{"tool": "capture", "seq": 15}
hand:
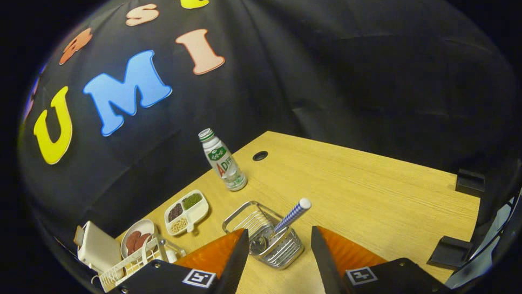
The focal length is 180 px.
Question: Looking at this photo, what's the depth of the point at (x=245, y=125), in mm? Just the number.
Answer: 878

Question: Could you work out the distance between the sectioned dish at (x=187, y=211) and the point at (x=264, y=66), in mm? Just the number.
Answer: 834

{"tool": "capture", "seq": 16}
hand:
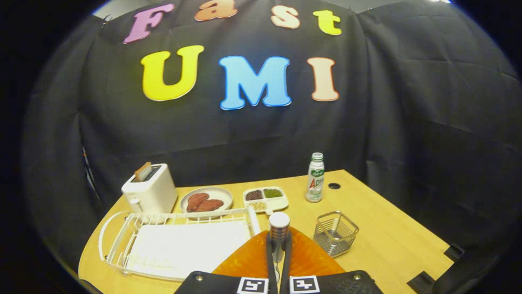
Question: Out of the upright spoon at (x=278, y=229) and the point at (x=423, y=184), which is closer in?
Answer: upright spoon at (x=278, y=229)

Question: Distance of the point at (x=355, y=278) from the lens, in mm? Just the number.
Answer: 50

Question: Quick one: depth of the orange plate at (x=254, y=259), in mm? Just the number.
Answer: 87

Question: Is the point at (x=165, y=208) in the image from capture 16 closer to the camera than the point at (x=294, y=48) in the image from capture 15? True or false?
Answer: True

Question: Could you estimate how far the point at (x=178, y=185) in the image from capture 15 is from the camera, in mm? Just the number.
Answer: 713

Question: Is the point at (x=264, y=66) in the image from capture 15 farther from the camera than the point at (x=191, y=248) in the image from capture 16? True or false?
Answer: True

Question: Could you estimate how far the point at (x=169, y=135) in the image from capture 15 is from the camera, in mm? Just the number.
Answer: 684

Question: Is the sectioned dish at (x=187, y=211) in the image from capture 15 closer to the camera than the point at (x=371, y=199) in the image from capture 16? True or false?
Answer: True

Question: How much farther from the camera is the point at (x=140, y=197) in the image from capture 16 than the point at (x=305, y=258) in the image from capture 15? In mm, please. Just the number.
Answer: 198

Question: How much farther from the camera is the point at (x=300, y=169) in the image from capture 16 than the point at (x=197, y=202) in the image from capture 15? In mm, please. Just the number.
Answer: 507

